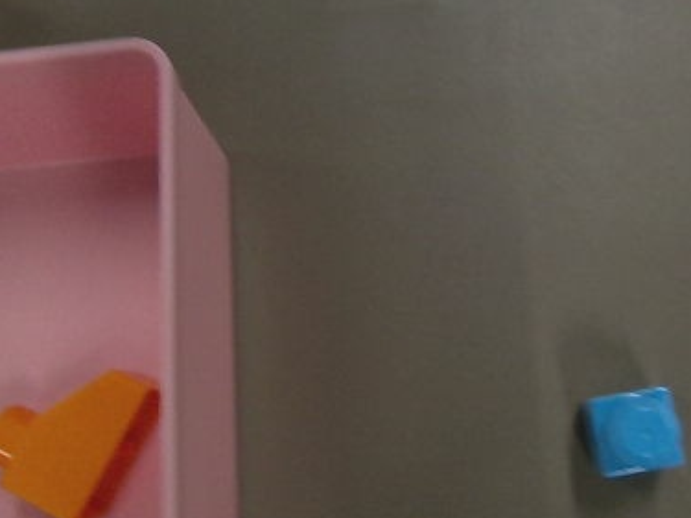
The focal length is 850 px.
Question: Find out if the surface at 526,102 is farther than 30 in from the camera
Answer: no

Question: Say whether the orange sloped block at 72,447 sits closer to the lens than the small blue one-stud block at 638,435 does.
Answer: no

Question: Would you say the surface at 546,124 sits under 8 in away from the camera?
Answer: no

Question: Camera distance of the surface at 251,423? Give it in inches. Digits only.
Answer: 15.3

Question: What's the straight distance from the small blue one-stud block at 638,435 over to the orange sloped block at 72,447? Give it in inches. Digits only.
Answer: 9.0

